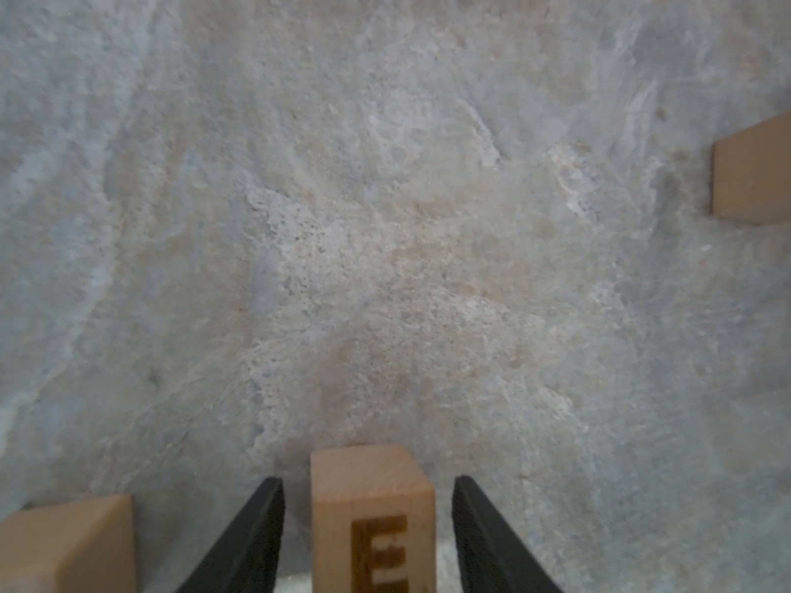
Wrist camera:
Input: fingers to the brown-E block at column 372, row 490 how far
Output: 1.7 cm
